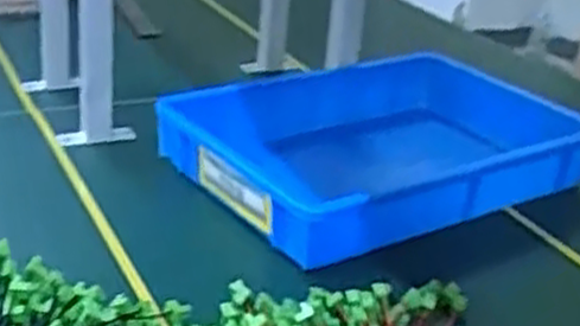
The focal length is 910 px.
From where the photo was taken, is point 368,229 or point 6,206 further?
point 6,206

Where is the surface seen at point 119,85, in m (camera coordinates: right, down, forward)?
(-0.310, -0.140, 1.632)

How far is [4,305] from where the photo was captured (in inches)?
28.20

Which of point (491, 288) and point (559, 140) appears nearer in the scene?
point (491, 288)

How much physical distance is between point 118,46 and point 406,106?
546 millimetres

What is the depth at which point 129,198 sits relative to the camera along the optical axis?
108.8 cm

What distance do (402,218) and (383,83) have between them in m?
0.36

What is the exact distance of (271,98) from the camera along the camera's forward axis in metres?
1.13

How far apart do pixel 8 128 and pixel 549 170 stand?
63.3cm

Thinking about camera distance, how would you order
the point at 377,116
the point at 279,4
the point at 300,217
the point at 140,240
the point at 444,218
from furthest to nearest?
1. the point at 279,4
2. the point at 377,116
3. the point at 140,240
4. the point at 444,218
5. the point at 300,217

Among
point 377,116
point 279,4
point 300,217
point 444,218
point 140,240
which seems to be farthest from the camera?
point 279,4

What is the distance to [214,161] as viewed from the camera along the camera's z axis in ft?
3.18

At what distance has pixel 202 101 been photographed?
1033mm

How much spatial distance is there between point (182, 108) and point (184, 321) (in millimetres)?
332

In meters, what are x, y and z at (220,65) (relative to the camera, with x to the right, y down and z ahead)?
(-0.115, -0.160, 1.484)

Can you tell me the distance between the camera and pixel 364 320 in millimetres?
756

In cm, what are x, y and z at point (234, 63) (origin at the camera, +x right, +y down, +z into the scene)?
(-8.8, -15.7, 142.1)

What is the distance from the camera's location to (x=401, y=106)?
1.23 meters

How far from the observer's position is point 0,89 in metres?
1.15

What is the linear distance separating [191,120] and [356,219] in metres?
0.25

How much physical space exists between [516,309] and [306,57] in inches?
28.13

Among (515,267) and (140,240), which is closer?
(515,267)

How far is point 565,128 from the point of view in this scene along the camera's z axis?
3.265 ft
